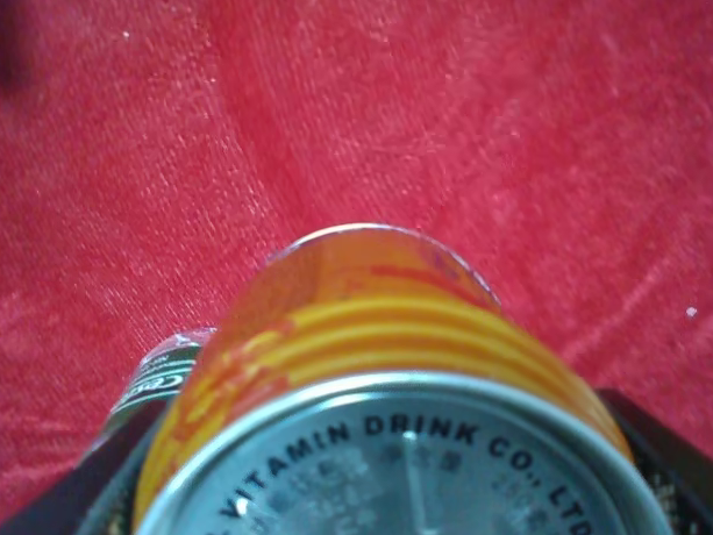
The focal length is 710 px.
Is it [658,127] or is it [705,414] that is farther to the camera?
[705,414]

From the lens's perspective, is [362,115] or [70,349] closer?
[362,115]

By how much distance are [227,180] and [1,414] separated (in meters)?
0.14

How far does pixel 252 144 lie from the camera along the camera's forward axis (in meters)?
0.27

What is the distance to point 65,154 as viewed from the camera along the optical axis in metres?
0.27

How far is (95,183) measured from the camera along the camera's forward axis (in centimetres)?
27.0

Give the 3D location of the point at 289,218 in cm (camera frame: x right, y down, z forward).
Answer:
(-2.6, -1.9, 27.5)

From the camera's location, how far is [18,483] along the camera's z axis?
0.31 meters

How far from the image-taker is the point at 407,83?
0.856 feet

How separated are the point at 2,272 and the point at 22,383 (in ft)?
0.16

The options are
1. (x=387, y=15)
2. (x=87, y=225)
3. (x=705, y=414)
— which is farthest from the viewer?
(x=705, y=414)

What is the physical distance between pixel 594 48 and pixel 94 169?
0.19m

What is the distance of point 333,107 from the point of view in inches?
10.34

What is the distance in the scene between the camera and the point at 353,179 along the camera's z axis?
0.889ft

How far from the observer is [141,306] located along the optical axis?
285mm

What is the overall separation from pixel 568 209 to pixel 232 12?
0.14 meters

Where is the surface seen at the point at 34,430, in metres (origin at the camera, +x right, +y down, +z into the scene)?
(-0.135, 0.069, 0.300)

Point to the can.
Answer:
(376, 336)
